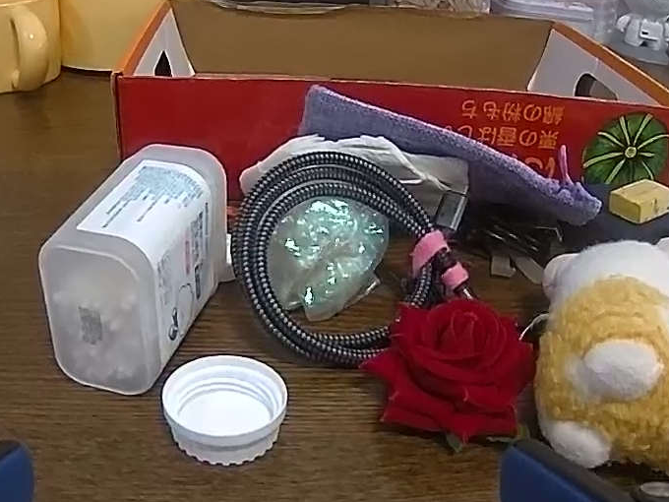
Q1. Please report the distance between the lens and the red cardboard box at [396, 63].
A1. Approx. 23.0 in

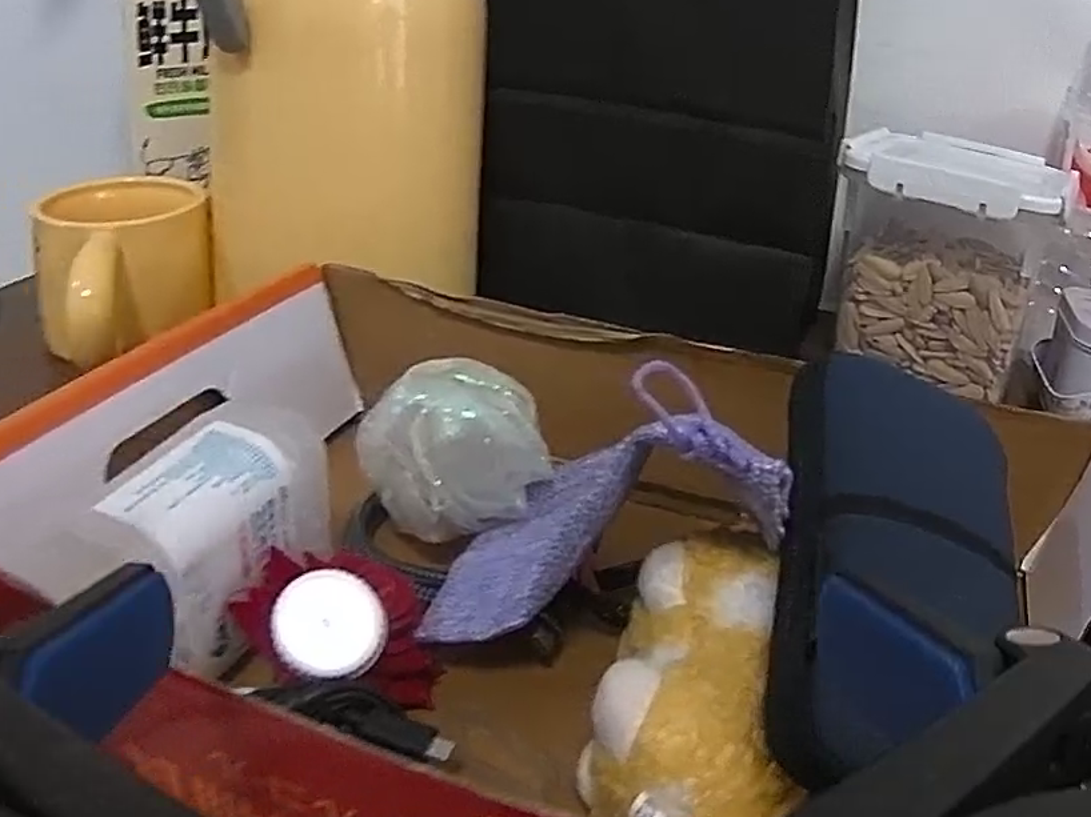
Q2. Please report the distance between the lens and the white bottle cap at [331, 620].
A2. Approx. 9.7 in

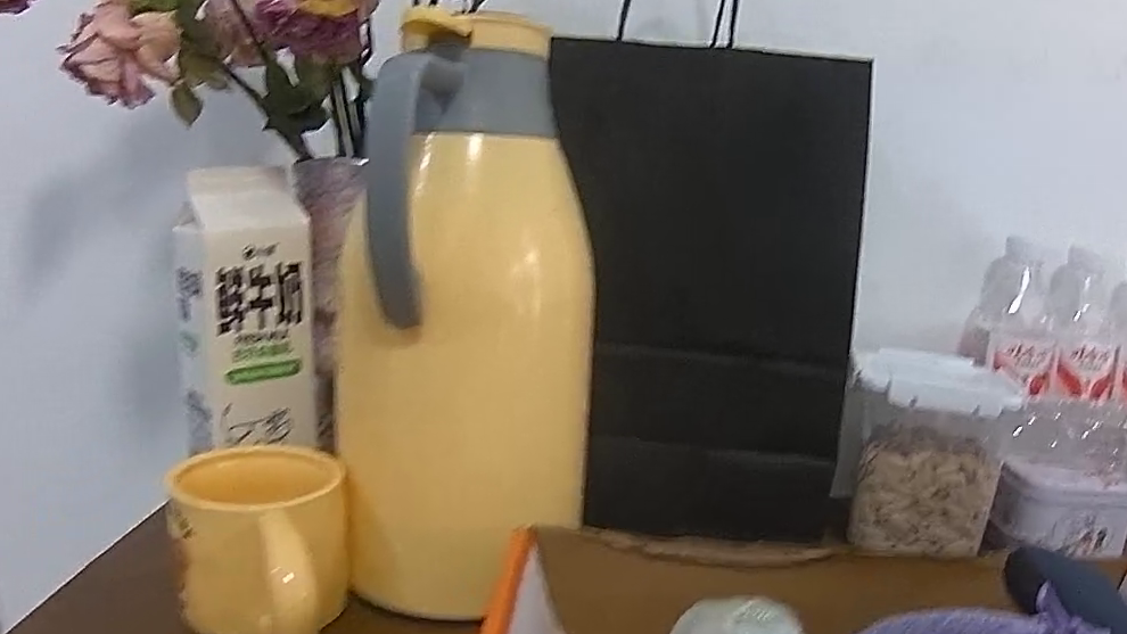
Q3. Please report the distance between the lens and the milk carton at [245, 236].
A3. Approx. 19.0 in

